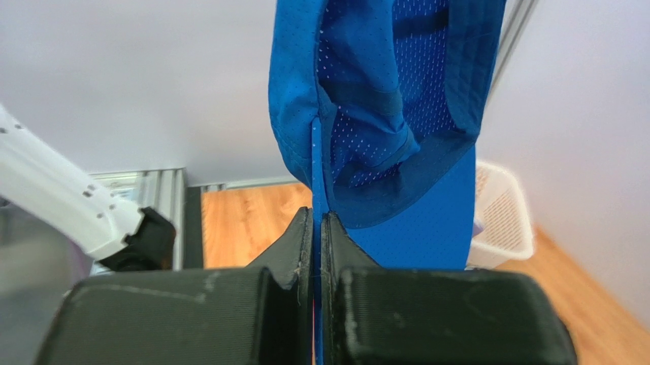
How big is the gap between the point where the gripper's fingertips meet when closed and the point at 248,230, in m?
0.50

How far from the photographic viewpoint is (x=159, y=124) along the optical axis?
66.0 centimetres

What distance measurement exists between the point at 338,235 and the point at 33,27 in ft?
2.18

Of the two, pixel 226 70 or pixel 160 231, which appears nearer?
pixel 160 231

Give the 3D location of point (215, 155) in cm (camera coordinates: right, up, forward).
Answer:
(-23.6, 5.8, 73.4)

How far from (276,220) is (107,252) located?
313 millimetres

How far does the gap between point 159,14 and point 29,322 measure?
0.50 m

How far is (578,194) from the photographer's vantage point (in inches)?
25.11

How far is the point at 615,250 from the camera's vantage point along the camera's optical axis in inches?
23.05

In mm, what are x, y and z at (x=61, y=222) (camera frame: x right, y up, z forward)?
(-284, -45, 354)

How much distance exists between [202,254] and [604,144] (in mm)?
748

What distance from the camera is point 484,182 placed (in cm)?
71.1

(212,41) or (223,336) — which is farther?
(212,41)

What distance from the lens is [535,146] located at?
2.360 ft

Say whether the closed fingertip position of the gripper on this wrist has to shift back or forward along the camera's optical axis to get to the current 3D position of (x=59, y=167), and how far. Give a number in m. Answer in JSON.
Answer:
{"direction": "forward", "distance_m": 0.192}

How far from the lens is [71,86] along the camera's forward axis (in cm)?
57.7

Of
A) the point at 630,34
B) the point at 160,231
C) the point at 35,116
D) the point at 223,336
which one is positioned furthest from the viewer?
the point at 35,116

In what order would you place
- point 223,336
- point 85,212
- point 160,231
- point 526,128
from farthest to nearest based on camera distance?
point 526,128, point 160,231, point 85,212, point 223,336

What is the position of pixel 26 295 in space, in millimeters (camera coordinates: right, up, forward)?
(-426, -166, 470)

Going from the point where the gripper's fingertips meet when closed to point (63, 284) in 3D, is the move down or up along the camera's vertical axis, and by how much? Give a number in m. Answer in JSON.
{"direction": "down", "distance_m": 0.139}

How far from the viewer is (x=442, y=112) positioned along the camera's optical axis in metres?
0.24

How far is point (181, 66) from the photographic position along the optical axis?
23.73 inches

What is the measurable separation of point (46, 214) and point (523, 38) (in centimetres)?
90.6

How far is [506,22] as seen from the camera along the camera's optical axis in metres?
0.74

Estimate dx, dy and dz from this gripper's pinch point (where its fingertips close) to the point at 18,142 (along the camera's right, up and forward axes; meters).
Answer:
(-0.292, 0.055, 0.164)

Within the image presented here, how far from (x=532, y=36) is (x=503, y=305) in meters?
0.86

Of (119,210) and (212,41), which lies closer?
(119,210)
